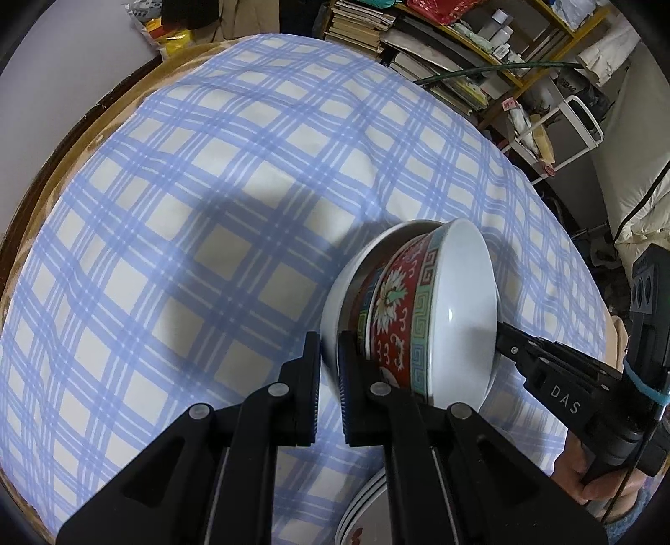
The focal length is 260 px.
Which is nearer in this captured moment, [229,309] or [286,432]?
[286,432]

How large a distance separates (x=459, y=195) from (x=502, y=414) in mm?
232

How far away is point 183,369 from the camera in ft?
0.445

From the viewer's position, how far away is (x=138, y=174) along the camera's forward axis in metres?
0.156

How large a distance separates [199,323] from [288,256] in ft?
0.238

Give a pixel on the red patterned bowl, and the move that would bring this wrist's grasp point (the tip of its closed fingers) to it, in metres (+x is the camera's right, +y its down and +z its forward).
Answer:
(397,318), offset (0.026, -0.017, -0.031)

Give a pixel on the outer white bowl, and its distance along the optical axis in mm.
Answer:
(336,293), 126 mm

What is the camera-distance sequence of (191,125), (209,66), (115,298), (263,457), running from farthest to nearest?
(209,66) → (191,125) → (115,298) → (263,457)

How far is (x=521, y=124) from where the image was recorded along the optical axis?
1.750ft

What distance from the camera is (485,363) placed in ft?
0.488

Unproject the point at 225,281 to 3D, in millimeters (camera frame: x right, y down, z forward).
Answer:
(-67, 5, 154)

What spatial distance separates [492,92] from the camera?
0.622 m

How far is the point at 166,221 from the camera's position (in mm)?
151

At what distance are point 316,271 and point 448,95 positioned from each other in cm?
94.4

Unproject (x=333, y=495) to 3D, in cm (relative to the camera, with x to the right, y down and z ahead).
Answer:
(0.1, 16.8, 14.2)

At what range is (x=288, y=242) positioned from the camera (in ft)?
0.552

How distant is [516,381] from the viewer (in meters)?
0.206

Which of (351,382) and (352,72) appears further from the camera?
(352,72)

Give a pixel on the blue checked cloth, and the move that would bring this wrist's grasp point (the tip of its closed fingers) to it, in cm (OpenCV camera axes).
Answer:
[200, 217], offset (-8.9, -7.3, 2.7)
